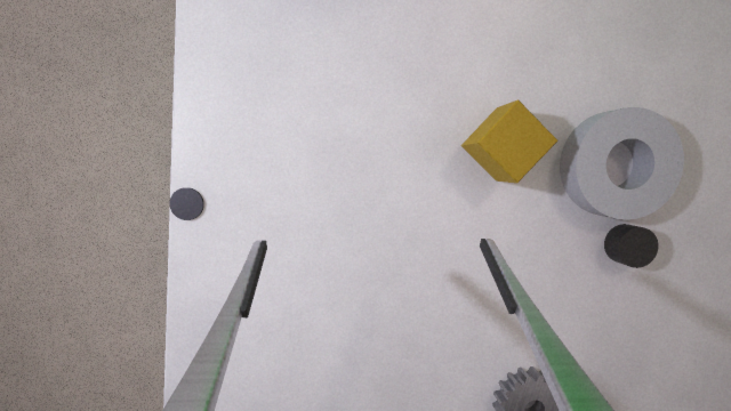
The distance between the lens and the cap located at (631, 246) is 26.0 centimeters.
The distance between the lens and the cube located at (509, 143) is 22.9 centimeters.
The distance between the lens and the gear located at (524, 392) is 26.8 centimeters.
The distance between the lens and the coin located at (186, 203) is 25.4 centimeters.
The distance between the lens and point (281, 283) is 26.4 centimeters.
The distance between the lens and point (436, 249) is 26.8 centimeters.
